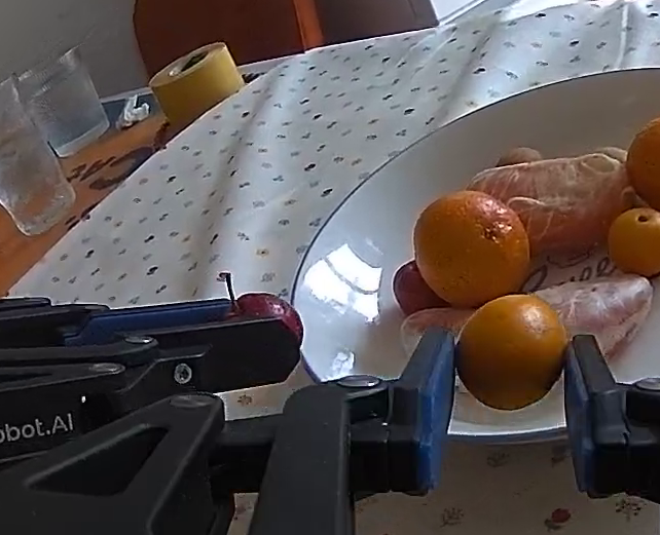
The distance between the lens and pixel <226, 182> is 519 millimeters.
Of pixel <391, 267> and pixel <118, 70>, the shallower in depth is pixel <391, 267>.
Relative to the camera, pixel <152, 66> sits at a depth of 1424 millimeters.
